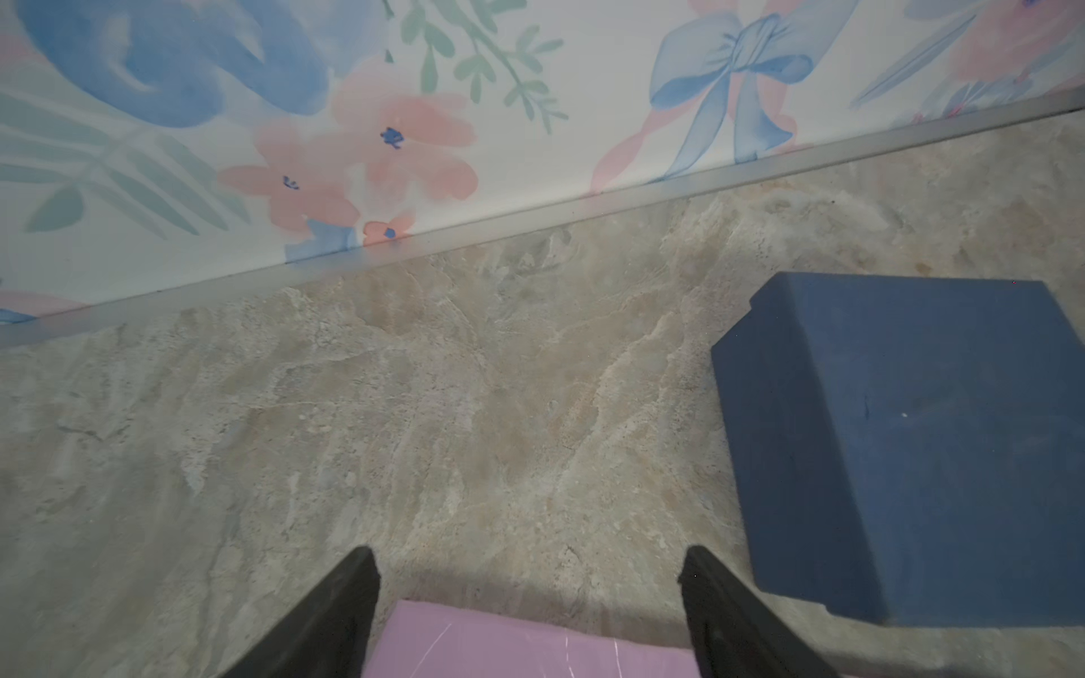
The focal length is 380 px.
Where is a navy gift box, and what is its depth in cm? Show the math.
Pixel: (902, 391)
Endpoints: (898, 277), (898, 625)
Span in pixels = 625 - 277 = 348 px
True span ≈ 13.8 cm
Depth = focal length × true span / span in pixels = 380 × 13.8 / 348 = 15.1 cm
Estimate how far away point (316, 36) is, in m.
0.181
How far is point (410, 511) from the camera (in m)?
0.200
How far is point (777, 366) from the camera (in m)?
0.180
